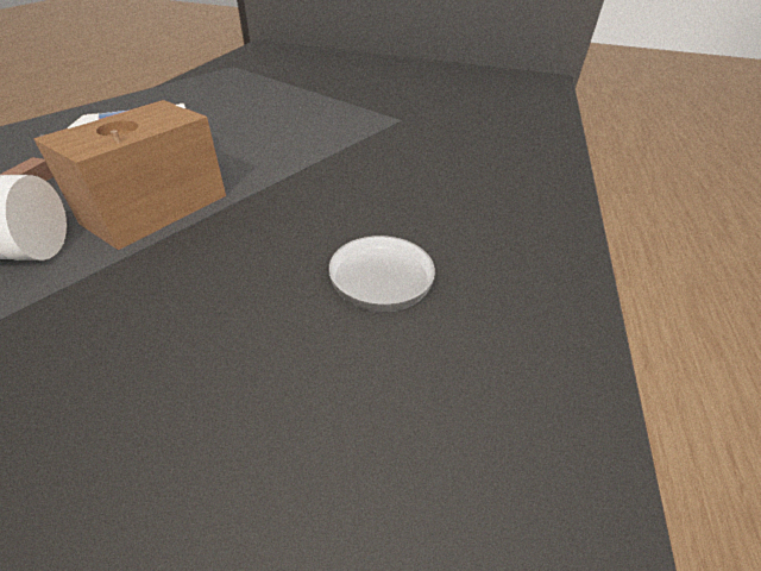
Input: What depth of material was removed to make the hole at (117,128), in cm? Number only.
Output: 0.8
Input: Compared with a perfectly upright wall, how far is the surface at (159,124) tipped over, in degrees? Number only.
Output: 90
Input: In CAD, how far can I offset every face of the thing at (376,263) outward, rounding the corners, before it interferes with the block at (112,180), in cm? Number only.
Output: 14.1
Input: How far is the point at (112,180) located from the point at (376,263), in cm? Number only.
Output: 19.6
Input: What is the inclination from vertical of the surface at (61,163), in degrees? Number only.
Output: 0
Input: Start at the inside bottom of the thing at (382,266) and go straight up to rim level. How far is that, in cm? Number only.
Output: 0.9
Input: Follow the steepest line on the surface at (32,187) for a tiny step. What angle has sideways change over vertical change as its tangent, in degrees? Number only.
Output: 0
